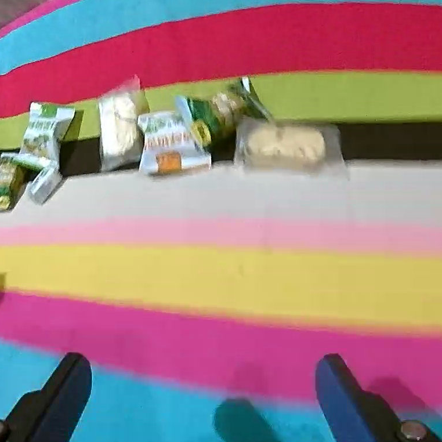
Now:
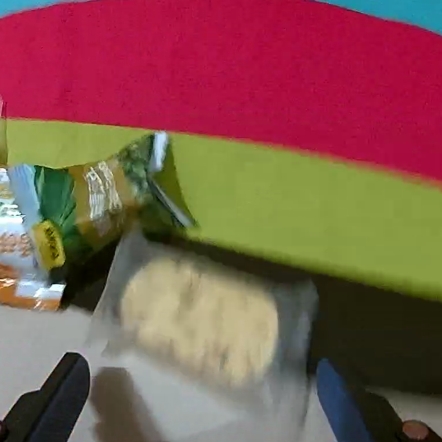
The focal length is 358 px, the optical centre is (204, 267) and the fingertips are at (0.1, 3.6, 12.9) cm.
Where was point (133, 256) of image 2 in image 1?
[249, 126]
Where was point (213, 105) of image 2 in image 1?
[272, 58]
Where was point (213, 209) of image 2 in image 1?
[280, 105]
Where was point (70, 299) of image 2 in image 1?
[215, 161]
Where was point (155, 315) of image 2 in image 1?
[267, 143]
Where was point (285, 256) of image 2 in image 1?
[319, 116]
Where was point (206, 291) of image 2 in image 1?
[285, 137]
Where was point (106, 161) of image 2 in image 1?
[221, 92]
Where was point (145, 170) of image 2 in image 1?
[244, 91]
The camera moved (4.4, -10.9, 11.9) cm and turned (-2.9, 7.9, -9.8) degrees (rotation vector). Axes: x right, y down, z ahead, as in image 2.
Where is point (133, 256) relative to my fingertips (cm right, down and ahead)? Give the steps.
In image 1: (249, 126)
Lens distortion: too large to triangulate
Estimated depth ≈ 14.6 cm
Right of the camera = (x - centre x) * depth / focal length = (133 - 204) * 14.6 / 358 = -2.9 cm
Down from the camera = (y - centre y) * depth / focal length = (256 - 267) * 14.6 / 358 = -0.4 cm
Offset = (right, down, depth) - fingertips = (-2.9, -0.4, 14.6) - (0.1, 3.6, 12.9) = (-3.0, -4.0, 1.7) cm
Would the fingertips close on that exact spot? no
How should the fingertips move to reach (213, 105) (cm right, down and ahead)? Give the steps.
In image 1: (272, 58)
Lens distortion: too large to triangulate
Estimated depth ≈ 13.5 cm
Right of the camera ≈ 0.4 cm
Down from the camera ≈ -6.6 cm
Offset = (right, down, depth) - fingertips = (0.4, -6.6, 13.5) - (0.1, 3.6, 12.9) = (0.3, -10.2, 0.6) cm
Would the fingertips close on that exact spot? no
